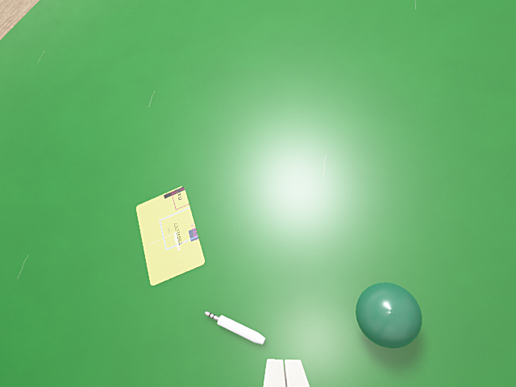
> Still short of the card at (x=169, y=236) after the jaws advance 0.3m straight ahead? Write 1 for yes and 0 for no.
0
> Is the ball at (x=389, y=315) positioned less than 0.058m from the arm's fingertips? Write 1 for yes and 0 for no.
0
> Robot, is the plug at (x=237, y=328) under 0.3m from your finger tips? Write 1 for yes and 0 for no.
1
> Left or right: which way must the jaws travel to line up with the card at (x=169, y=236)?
left
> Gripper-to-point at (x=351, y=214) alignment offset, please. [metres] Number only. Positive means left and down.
(-0.067, -0.050)
